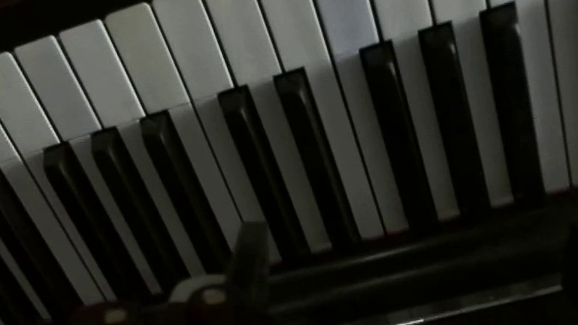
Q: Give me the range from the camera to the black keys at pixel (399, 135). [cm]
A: 25.6 centimetres.
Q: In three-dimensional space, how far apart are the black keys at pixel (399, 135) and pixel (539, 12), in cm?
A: 7.9 centimetres.
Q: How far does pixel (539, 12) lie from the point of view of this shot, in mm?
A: 235 millimetres.
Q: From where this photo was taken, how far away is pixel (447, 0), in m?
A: 0.236 metres.
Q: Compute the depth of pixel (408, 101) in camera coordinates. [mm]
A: 253 millimetres.
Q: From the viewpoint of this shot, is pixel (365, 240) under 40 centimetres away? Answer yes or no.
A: Yes.
